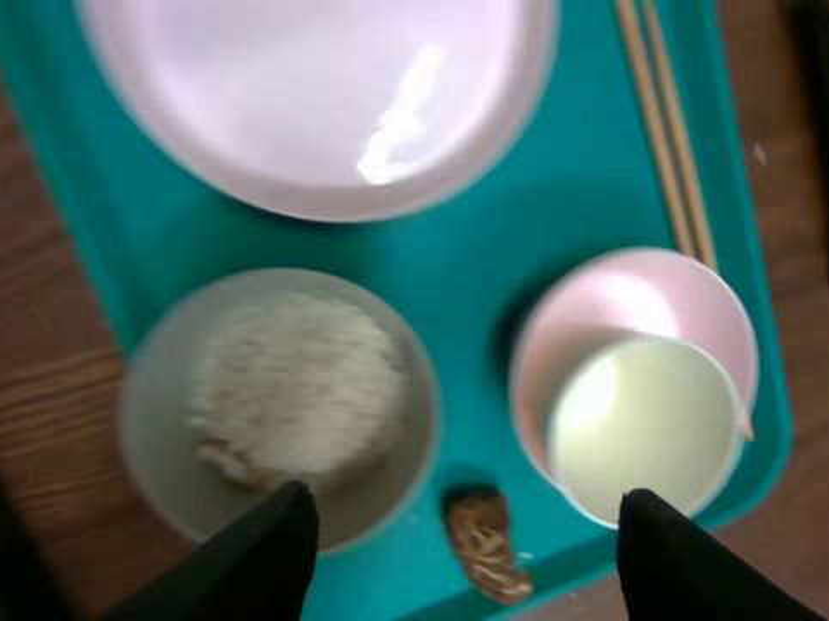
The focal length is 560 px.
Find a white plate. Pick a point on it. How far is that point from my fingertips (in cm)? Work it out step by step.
Where the fingertips would meet: at (464, 510), depth ≈ 9.5 cm
White plate: at (339, 106), depth ≈ 24.9 cm
Forward = object depth - fingertip depth = 24.9 - 9.5 = 15.4 cm
Right of the fingertips ≈ -5.7 cm
Down from the fingertips ≈ -12.6 cm
Distance = sqrt(forward^2 + right^2 + down^2) = sqrt(15.4^2 + (-5.7)^2 + (-12.6)^2) = 20.7 cm
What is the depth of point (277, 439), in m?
0.252
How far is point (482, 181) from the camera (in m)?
0.271
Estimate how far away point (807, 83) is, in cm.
30.3
